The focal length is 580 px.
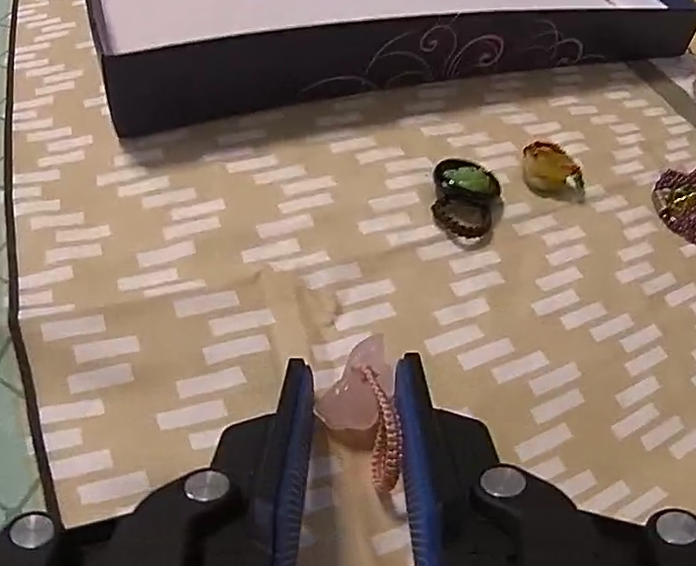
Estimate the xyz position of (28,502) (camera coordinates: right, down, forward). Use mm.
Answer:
(-70, 50, 107)

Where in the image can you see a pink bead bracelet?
(386, 431)

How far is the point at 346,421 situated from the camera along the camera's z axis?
12.6 cm

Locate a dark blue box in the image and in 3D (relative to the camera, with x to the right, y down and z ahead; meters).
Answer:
[532, 53], at (0.078, -0.095, 0.220)

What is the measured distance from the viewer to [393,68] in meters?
0.199

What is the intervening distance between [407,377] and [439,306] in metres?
0.042

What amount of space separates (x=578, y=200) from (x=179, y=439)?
14.6 centimetres

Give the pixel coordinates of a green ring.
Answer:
(465, 182)

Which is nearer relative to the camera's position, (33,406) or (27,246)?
(33,406)

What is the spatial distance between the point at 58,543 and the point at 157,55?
0.449ft

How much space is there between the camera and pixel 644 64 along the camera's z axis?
25.3 centimetres

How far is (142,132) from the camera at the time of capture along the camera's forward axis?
176 mm

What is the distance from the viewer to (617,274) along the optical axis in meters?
0.168

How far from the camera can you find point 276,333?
5.61 inches

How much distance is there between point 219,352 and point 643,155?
17.7cm

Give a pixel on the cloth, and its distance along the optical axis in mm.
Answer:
(564, 358), 148 mm

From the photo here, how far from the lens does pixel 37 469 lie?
0.367 feet

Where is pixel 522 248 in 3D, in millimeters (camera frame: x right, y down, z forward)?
(53, -10, 169)

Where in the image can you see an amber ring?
(548, 169)

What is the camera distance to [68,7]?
0.727 ft

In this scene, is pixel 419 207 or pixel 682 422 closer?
pixel 682 422

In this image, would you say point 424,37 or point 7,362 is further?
point 424,37
